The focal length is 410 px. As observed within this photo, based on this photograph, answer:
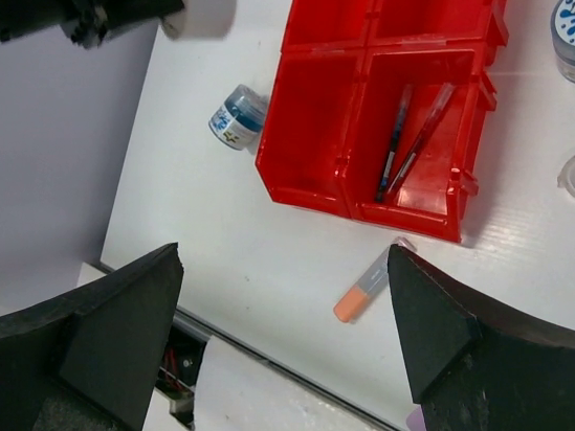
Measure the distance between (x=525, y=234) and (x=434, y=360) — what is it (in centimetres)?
34.0

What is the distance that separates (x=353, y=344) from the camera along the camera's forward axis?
473 mm

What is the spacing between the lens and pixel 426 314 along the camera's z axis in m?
0.104

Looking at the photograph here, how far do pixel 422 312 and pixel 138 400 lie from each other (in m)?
0.080

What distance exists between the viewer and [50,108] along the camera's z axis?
2.453 ft

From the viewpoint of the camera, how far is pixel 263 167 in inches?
19.61

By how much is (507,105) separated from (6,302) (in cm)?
85.9

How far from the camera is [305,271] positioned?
52.6 cm

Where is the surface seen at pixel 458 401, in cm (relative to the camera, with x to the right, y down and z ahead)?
(3.5, 3.8, 8.4)

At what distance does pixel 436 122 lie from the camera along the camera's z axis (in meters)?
0.441

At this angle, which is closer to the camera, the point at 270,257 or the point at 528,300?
the point at 528,300

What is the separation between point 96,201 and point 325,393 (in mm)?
612

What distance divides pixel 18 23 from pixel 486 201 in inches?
16.99

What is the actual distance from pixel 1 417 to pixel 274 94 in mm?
461

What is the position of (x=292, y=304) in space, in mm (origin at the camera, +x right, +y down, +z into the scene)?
(7, 115, 532)

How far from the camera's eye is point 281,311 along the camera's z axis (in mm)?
541

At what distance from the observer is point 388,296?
0.455 metres

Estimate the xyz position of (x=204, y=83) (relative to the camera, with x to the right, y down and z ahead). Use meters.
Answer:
(-0.142, -0.227, 0.701)

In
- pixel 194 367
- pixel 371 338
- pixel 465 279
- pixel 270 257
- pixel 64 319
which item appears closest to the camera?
pixel 64 319

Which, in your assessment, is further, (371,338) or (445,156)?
(371,338)

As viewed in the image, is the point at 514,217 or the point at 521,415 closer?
the point at 521,415

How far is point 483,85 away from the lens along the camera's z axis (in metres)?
0.360

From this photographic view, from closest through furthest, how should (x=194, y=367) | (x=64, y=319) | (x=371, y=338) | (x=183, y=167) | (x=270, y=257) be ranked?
1. (x=64, y=319)
2. (x=371, y=338)
3. (x=270, y=257)
4. (x=194, y=367)
5. (x=183, y=167)
